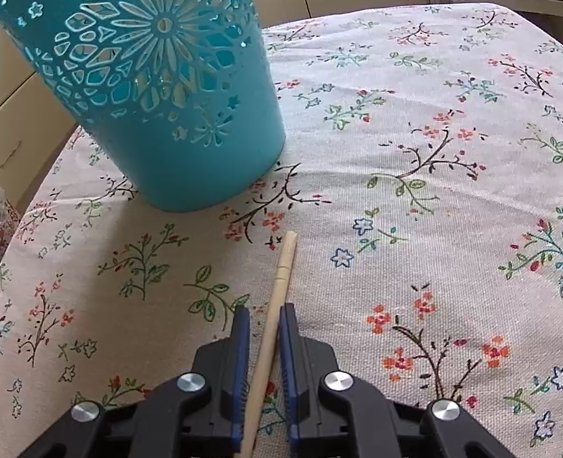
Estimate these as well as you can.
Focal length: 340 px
the spot at (284, 325) distance from viewpoint (centimetres) ... 11.0
the counter at (461, 139) depth (centimetres) ... 16.9
larger camera distance the spot at (220, 247) or the spot at (292, 125) ... spot at (292, 125)
the spot at (353, 271) observed depth (centimetres) ... 14.0
the spot at (369, 87) minus the spot at (84, 117) depth (centimetres) ... 8.5
camera depth of the spot at (529, 97) (centimetres) ... 17.5
the counter at (461, 139) distance from the spot at (529, 97) (centimetres) ... 7.8
